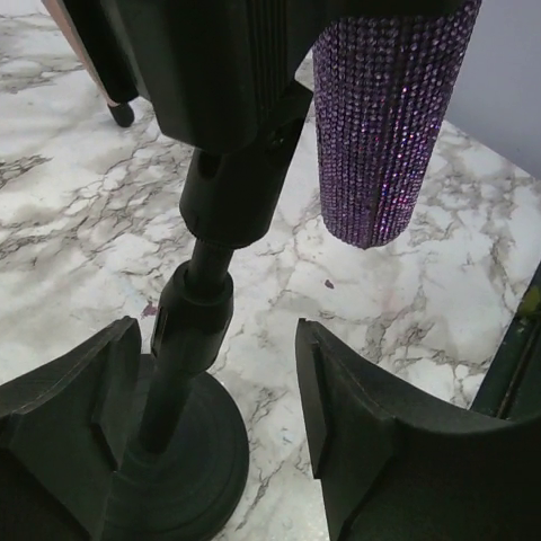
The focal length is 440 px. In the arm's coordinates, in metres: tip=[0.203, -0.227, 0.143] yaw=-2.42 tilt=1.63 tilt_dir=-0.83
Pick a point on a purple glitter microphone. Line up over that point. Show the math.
Purple glitter microphone: pixel (384, 72)
Where the gripper would land: (217, 331)
Offset right in the picture ≈ 0.021 m
Offset up in the picture ≈ 0.020 m
Picture right, in the arm's axes = (cos(yaw), sin(yaw)) = (cos(-2.42), sin(-2.42)) = (-0.751, -0.661)
Picture up, in the arm's axes = (-sin(yaw), cos(yaw)) = (0.661, -0.751)
Move = offset right × picture right + offset up × picture up = 0.021 × (-0.751, -0.661) + 0.020 × (0.661, -0.751) = (-0.003, -0.029) m
Goal = tip + move = (0.203, -0.227) + (-0.003, -0.029) = (0.200, -0.256) m
Length of the move = √((-0.003)² + (-0.029)²) = 0.029 m
Lined up before the move (within 0.02 m)? 0.029 ≥ 0.02, so no
